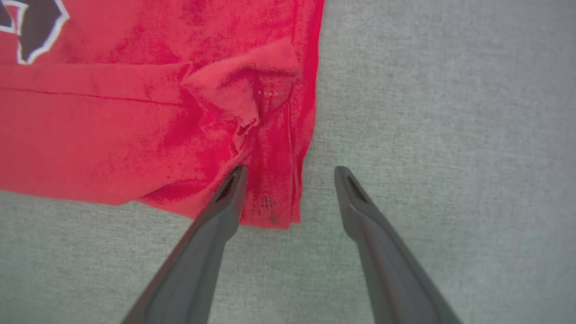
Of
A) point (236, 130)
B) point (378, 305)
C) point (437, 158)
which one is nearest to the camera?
point (378, 305)

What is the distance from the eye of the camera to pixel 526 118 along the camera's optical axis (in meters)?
0.13

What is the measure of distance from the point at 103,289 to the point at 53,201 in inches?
2.22

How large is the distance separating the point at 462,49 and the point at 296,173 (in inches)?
4.75

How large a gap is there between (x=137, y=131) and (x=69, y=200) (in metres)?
0.06

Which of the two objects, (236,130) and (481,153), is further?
(481,153)

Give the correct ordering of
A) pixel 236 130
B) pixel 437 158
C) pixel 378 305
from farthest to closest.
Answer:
pixel 437 158
pixel 236 130
pixel 378 305

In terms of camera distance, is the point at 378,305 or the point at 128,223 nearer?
the point at 378,305

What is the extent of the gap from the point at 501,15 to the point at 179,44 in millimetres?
188

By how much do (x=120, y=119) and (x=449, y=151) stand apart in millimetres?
175

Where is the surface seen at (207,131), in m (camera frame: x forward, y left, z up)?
(0.107, 0.038, 0.014)

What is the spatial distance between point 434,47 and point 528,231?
0.427 ft

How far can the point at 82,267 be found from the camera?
0.392 ft

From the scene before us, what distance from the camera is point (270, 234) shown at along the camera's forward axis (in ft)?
0.40

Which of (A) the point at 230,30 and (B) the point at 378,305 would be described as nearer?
(B) the point at 378,305

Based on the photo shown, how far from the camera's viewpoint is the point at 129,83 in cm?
10.4

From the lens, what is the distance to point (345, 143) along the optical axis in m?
0.12

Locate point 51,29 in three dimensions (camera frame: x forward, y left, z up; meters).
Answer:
(0.106, 0.121, 0.067)

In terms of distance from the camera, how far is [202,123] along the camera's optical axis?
0.11m

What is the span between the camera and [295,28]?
113 millimetres

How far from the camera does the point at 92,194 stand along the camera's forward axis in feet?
0.35

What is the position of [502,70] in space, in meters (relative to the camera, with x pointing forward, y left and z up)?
(0.126, -0.130, 0.054)

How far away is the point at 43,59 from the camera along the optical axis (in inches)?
4.15
